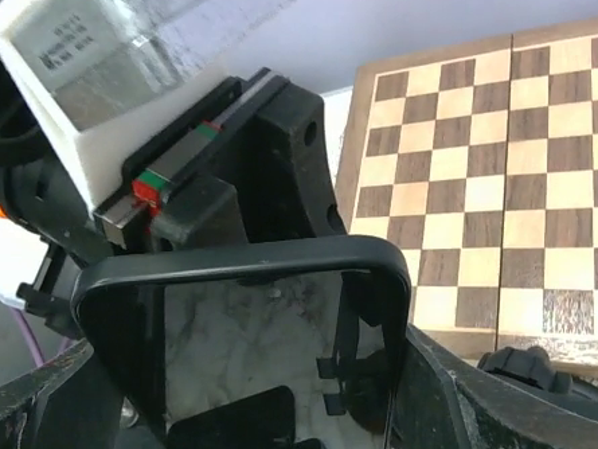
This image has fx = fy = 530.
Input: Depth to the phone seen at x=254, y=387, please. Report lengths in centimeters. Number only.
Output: 13.0
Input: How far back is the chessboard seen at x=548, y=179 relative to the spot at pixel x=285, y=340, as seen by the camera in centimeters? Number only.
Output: 27.6
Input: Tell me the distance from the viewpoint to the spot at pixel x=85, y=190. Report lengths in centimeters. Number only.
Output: 12.8
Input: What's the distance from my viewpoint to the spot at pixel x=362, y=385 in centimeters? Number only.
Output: 13.0
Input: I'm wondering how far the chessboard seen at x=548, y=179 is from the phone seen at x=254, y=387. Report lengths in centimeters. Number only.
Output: 33.7
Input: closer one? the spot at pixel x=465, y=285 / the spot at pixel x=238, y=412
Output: spot at pixel x=238, y=412
